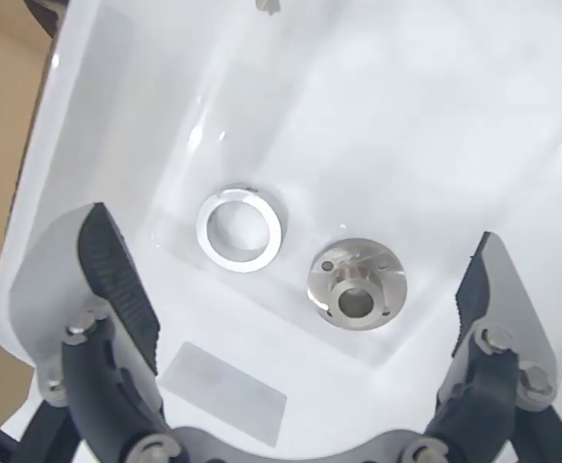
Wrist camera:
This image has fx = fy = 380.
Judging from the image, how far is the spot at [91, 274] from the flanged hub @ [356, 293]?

Roughly 5.7 inches in a straight line.

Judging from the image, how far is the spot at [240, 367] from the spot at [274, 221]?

Roughly 4.6 inches in a straight line.

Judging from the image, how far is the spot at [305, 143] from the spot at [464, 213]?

Roughly 3.5 inches in a straight line.

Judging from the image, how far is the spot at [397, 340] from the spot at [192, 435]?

Roughly 7.3 inches in a straight line.

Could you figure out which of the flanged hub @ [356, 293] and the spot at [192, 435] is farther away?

The flanged hub @ [356, 293] is further.

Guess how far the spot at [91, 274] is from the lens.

3.6 inches.

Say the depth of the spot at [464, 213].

It's about 7.7 inches away.

